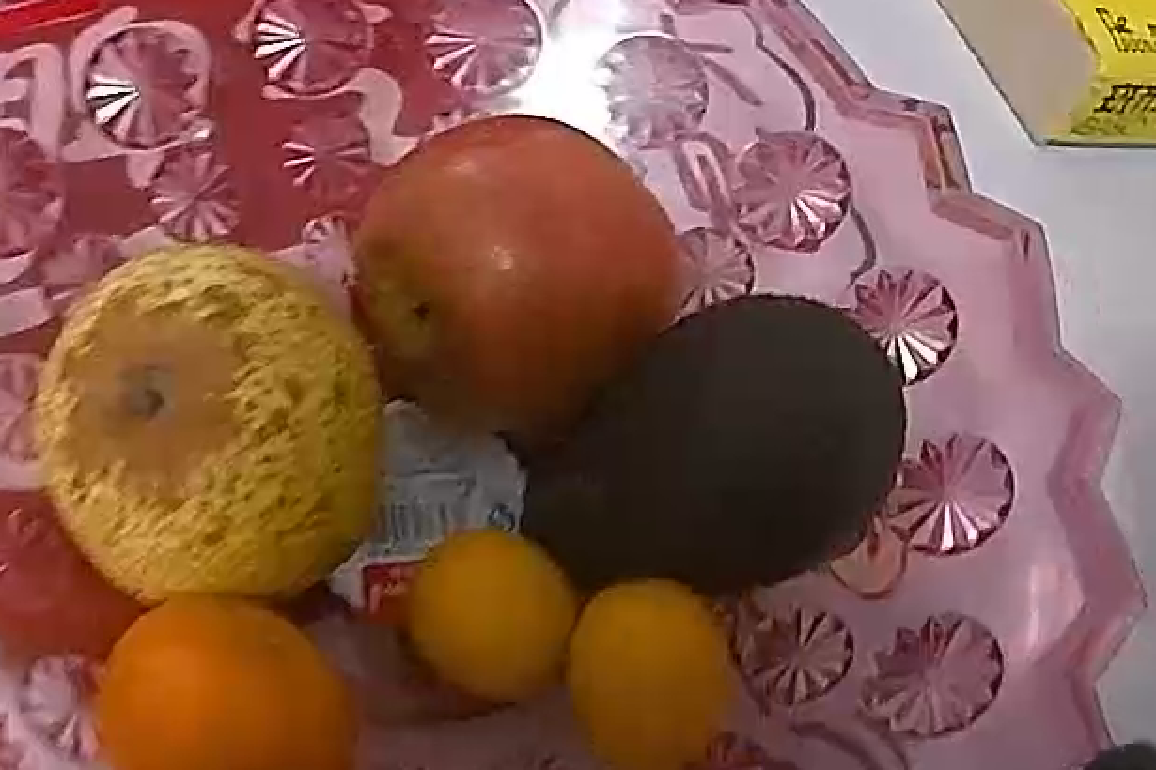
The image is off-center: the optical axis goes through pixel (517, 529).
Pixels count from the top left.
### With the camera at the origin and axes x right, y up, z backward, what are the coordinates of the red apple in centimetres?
(0.0, 5.7, -22.4)

